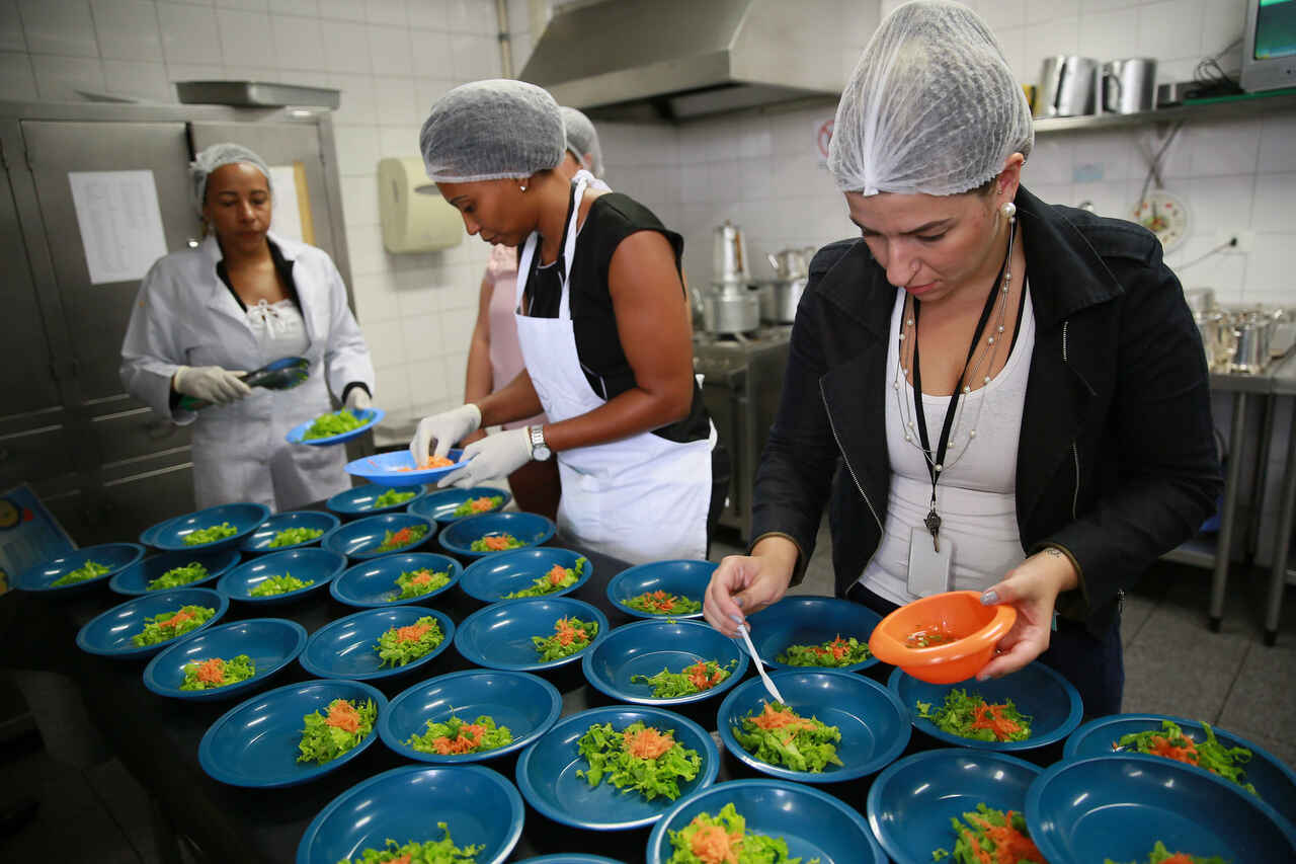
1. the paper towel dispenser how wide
23.1 centimetres.
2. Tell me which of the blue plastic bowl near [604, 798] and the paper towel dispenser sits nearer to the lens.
The blue plastic bowl.
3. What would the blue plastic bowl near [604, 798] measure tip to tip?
20.9 centimetres.
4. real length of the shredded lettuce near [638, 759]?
12.8 centimetres.
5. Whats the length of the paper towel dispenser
35.9 centimetres.
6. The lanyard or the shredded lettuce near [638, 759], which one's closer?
The shredded lettuce.
